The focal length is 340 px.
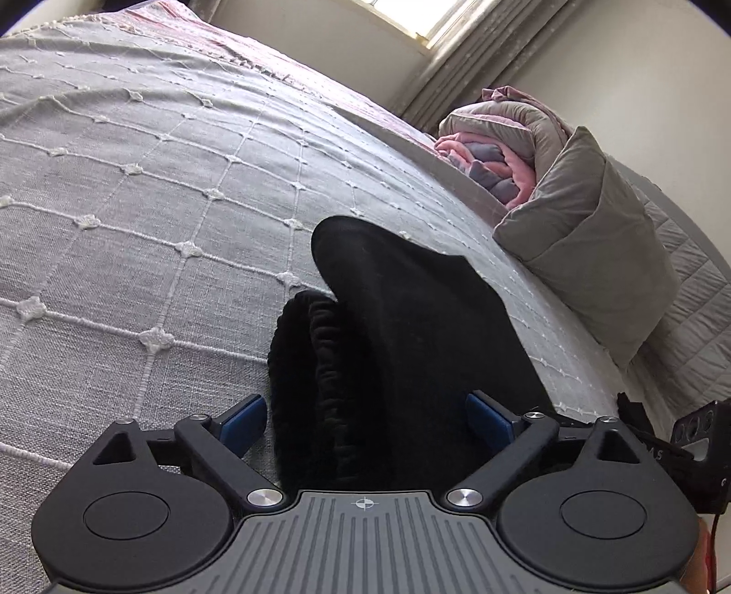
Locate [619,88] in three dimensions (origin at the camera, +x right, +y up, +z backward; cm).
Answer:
(145.8, 130.7, -122.4)

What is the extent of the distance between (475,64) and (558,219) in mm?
1802

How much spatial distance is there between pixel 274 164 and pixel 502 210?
0.695 meters

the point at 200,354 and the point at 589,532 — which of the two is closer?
the point at 589,532

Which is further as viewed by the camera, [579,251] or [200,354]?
[579,251]

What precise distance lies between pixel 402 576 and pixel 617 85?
7.628 feet

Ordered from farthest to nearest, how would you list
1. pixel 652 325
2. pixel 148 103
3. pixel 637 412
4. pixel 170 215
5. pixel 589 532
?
pixel 652 325
pixel 637 412
pixel 148 103
pixel 170 215
pixel 589 532

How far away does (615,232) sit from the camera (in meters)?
0.629

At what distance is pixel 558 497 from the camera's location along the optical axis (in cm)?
5.3

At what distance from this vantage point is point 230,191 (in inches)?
9.58

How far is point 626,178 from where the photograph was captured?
1.210 meters

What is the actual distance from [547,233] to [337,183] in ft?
1.736

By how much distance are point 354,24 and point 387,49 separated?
0.272m

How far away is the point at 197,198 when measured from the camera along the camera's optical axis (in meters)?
0.214

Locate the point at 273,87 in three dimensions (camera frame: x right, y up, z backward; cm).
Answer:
(-18.8, 44.6, -54.3)

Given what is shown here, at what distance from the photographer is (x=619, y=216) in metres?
0.615

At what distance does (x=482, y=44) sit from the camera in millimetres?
1594

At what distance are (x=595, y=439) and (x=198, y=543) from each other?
94 mm

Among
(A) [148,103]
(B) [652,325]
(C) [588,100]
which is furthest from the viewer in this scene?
(C) [588,100]

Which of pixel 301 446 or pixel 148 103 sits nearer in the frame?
pixel 301 446

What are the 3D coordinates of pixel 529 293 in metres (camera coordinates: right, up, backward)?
(0.302, 0.037, -0.589)

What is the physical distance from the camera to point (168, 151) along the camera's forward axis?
224 mm

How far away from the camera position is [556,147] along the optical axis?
30.16 inches
